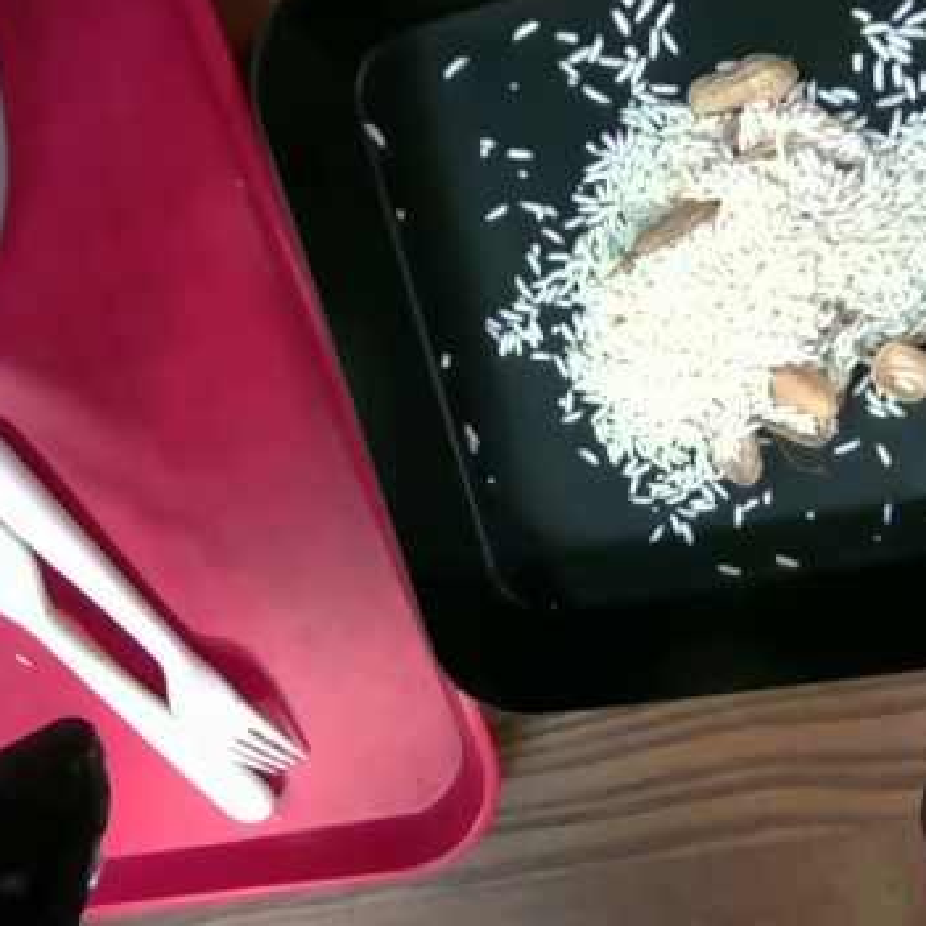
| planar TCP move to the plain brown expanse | Right: 7cm and down: 15cm. |
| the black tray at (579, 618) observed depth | 26cm. |
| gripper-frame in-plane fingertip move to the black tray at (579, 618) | Right: 2cm and down: 8cm. |
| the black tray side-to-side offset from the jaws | Right: 2cm. |
